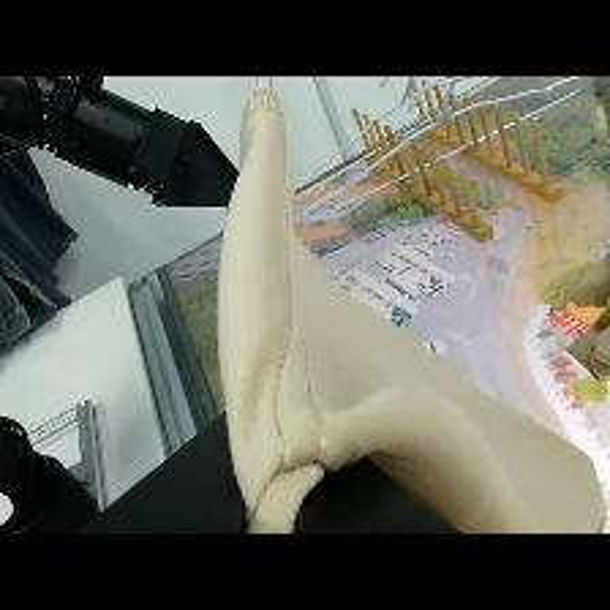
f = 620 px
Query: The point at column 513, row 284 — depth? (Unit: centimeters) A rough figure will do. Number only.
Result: 72
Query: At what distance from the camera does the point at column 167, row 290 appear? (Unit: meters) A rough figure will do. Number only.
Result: 1.07
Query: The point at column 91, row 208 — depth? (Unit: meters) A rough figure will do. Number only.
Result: 1.28
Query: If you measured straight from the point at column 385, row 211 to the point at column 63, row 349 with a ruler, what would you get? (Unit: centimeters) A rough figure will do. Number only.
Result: 58
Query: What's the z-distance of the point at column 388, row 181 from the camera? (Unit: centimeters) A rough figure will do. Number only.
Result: 104
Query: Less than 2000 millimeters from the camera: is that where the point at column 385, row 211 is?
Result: Yes
